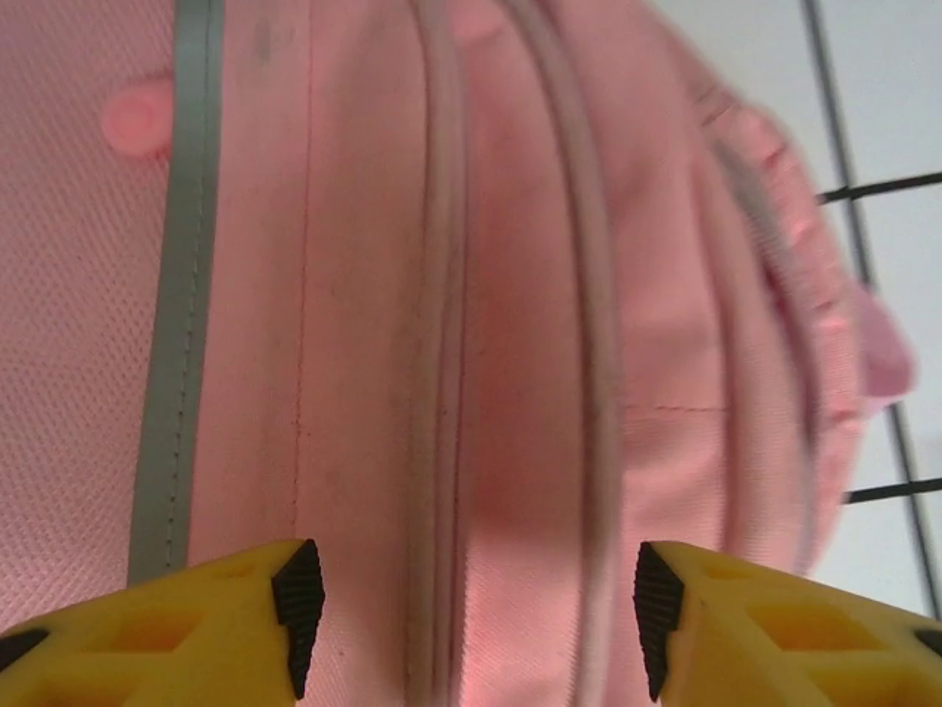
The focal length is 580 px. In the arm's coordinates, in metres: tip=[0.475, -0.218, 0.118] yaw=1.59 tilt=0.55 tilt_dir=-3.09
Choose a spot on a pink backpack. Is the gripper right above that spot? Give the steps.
Pink backpack: pixel (502, 308)
Spot straight below the gripper: (477, 549)
Error right in the image ≈ 0.005 m
Error up in the image ≈ 0.045 m
Image right, in the arm's axes = (cos(yaw), sin(yaw)) = (cos(1.59), sin(1.59)) = (-0.019, 1.000)
Image up, in the arm's axes = (-sin(yaw), cos(yaw)) = (-1.000, -0.019)
Move = error right × image right + error up × image up = 0.005 × (-0.019, 1.000) + 0.045 × (-1.000, -0.019) = (-0.045, 0.004) m
Target = tip + move = (0.475, -0.218) + (-0.045, 0.004) = (0.430, -0.214) m
Length of the move = √((-0.045)² + 0.004²) = 0.045 m
Lined up (within 0.02 m)? 0.045 ≥ 0.02, so no
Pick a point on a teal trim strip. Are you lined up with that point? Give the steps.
Teal trim strip: pixel (197, 158)
Spot straight below the gripper: (477, 549)
Error right in the image ≈ -0.057 m
Error up in the image ≈ 0.076 m
Image right, in the arm's axes = (cos(yaw), sin(yaw)) = (cos(1.59), sin(1.59)) = (-0.019, 1.000)
Image up, in the arm's axes = (-sin(yaw), cos(yaw)) = (-1.000, -0.019)
Move = error right × image right + error up × image up = -0.057 × (-0.019, 1.000) + 0.076 × (-1.000, -0.019) = (-0.075, -0.058) m
Target = tip + move = (0.475, -0.218) + (-0.075, -0.058) = (0.400, -0.276) m
Length of the move = √((-0.075)² + (-0.058)²) = 0.095 m
Lined up (within 0.02 m)? 0.095 ≥ 0.02, so no
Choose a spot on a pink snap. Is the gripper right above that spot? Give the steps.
Pink snap: pixel (139, 114)
Spot straight below the gripper: (477, 549)
Error right in the image ≈ -0.070 m
Error up in the image ≈ 0.087 m
Image right, in the arm's axes = (cos(yaw), sin(yaw)) = (cos(1.59), sin(1.59)) = (-0.019, 1.000)
Image up, in the arm's axes = (-sin(yaw), cos(yaw)) = (-1.000, -0.019)
Move = error right × image right + error up × image up = -0.070 × (-0.019, 1.000) + 0.087 × (-1.000, -0.019) = (-0.086, -0.072) m
Target = tip + move = (0.475, -0.218) + (-0.086, -0.072) = (0.389, -0.290) m
Length of the move = √((-0.086)² + (-0.072)²) = 0.112 m
Lined up (within 0.02 m)? 0.112 ≥ 0.02, so no
